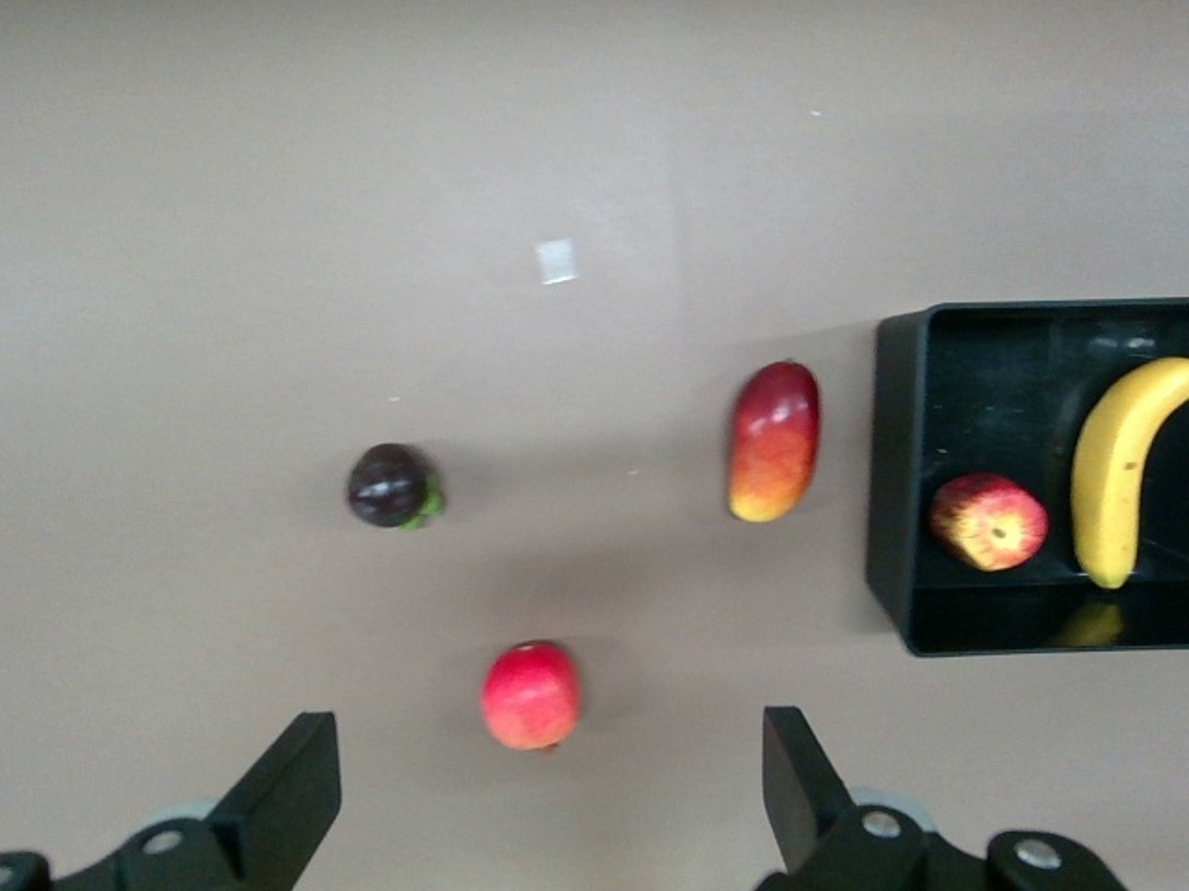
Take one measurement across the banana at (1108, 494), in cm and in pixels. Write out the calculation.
Real size: about 16.6 cm
Opposite edges: (1084, 569), (1152, 361)
Apparent size = sqrt((1152 - 1084)^2 + (569 - 361)^2) = 219 px
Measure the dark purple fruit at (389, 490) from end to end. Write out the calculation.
Real size: about 5.9 cm
Opposite edges: (389, 444), (389, 526)
Apparent size = 526 - 444 = 82 px
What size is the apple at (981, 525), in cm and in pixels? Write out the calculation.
Real size: about 6.8 cm
Opposite edges: (953, 555), (1021, 486)
Apparent size = sqrt((1021 - 953)^2 + (555 - 486)^2) = 97 px
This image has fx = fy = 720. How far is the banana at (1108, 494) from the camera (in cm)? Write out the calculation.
Depth = focal length * real size / apparent size = 720 * 16.6 / 219 = 54.6 cm
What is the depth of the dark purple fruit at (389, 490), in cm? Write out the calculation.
Depth = focal length * real size / apparent size = 720 * 5.9 / 82 = 51.8 cm
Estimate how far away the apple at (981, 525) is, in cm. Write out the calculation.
Depth = focal length * real size / apparent size = 720 * 6.8 / 97 = 50.5 cm
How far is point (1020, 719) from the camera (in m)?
0.609
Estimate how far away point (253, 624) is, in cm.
58.5
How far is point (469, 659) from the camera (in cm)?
59.2
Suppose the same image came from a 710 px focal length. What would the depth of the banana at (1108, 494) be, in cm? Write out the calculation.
Depth = focal length * real size / apparent size = 710 * 16.6 / 219 = 53.8 cm
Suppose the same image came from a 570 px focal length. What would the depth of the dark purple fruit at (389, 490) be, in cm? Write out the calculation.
Depth = focal length * real size / apparent size = 570 * 5.9 / 82 = 41.0 cm
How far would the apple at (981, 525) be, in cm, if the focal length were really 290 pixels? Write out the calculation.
Depth = focal length * real size / apparent size = 290 * 6.8 / 97 = 20.3 cm
